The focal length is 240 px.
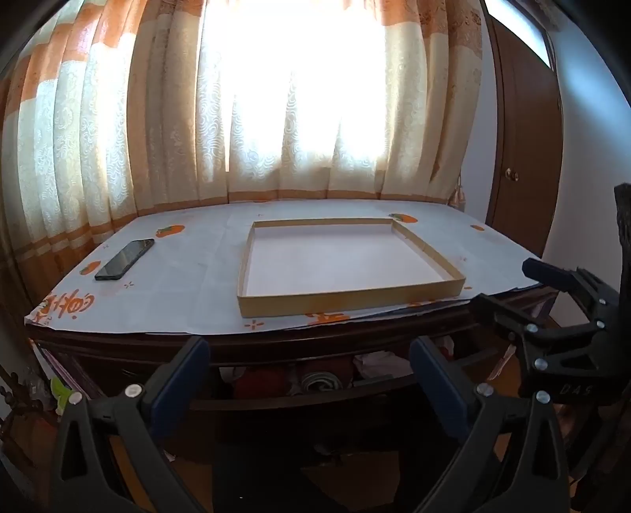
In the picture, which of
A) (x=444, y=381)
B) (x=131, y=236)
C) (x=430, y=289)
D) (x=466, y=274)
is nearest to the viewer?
(x=444, y=381)

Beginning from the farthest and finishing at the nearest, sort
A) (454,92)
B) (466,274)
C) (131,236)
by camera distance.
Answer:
(454,92), (131,236), (466,274)

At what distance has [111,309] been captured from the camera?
0.773 feet

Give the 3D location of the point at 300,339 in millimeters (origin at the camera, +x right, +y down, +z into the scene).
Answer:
(-9, 72, 241)

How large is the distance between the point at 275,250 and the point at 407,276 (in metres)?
0.217

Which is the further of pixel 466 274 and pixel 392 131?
pixel 392 131

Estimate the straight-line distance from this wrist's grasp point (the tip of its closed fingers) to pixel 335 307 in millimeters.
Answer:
133

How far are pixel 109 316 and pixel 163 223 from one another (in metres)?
0.398

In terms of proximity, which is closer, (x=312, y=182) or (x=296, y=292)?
(x=296, y=292)

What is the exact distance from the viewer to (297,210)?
626 millimetres

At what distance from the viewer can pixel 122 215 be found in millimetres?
631

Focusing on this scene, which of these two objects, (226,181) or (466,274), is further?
(226,181)

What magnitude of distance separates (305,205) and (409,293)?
0.486 m

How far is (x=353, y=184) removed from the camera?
746 millimetres

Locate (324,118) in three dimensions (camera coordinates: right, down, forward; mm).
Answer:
(45, -447, 615)

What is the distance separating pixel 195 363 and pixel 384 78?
868 mm

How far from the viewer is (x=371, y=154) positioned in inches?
27.68

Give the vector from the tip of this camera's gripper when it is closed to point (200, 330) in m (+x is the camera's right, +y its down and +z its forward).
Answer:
(-0.113, 0.029, 0.097)

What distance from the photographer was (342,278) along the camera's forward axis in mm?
330

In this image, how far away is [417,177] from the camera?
77.8 centimetres

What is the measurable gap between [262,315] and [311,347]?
2.45 inches

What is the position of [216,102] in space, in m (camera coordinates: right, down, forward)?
(-0.258, -0.463, 0.518)

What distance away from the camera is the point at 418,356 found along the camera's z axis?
94 millimetres

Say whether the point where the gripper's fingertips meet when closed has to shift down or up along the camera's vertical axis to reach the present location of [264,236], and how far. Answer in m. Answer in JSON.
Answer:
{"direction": "up", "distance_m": 0.096}

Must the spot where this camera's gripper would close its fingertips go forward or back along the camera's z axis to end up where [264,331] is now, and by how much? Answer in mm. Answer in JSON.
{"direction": "forward", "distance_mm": 105}

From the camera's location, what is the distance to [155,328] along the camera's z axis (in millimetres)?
219

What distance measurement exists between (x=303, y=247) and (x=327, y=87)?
0.524 metres
